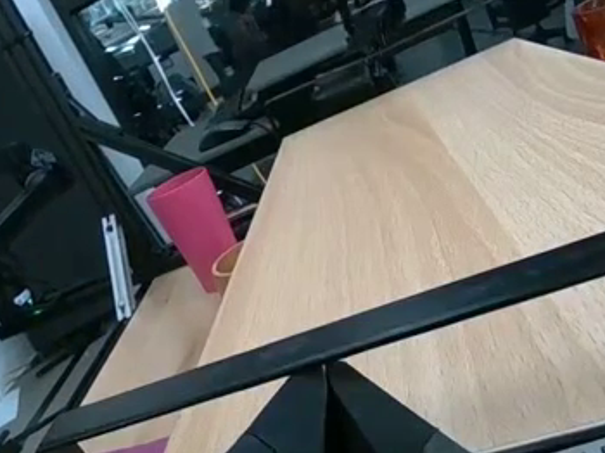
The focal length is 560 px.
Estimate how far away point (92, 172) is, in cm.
74.9
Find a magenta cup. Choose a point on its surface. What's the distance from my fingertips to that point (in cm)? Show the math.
Where the fingertips would meet: pixel (330, 382), depth ≈ 10.9 cm
Magenta cup: pixel (185, 206), depth ≈ 62.0 cm
Ahead = object depth − fingertip depth = 62.0 − 10.9 = 51.1 cm
Right of the fingertips ≈ -11.0 cm
Down from the fingertips ≈ -10.8 cm
Straight-line distance = √(ahead² + right² + down²) = √(51.1² + (-11.0)² + (-10.8)²) = 53.4 cm
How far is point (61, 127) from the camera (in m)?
0.721
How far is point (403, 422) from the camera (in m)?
0.077
